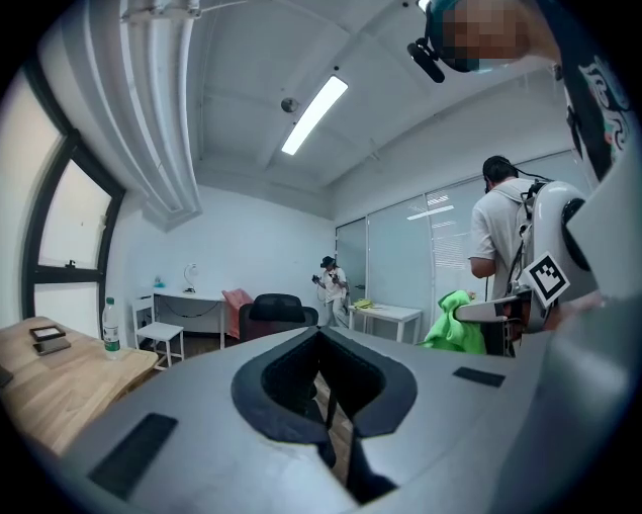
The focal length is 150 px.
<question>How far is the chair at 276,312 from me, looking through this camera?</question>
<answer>Roughly 0.93m.</answer>
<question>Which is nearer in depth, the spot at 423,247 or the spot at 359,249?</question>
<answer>The spot at 423,247.</answer>
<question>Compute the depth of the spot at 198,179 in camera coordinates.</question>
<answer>Roughly 2.07m.</answer>
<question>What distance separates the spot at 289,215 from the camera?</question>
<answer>Roughly 3.01m.</answer>
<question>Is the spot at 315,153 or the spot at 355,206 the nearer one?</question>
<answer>The spot at 315,153.</answer>
